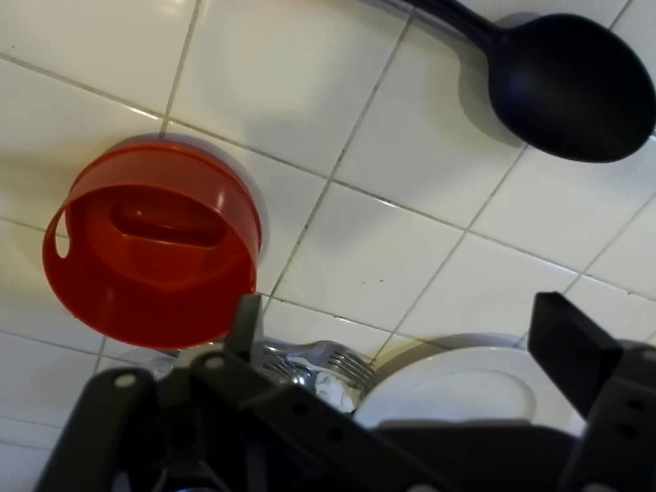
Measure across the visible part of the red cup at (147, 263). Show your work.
Real size ≈ 13.1 cm
Edges: (106, 335), (211, 155)
Size in the image = sqrt((211 - 106)^2 + (335 - 155)^2) = 208 px
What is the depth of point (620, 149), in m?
0.30
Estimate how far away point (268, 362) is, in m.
0.43
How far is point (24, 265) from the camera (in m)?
0.37
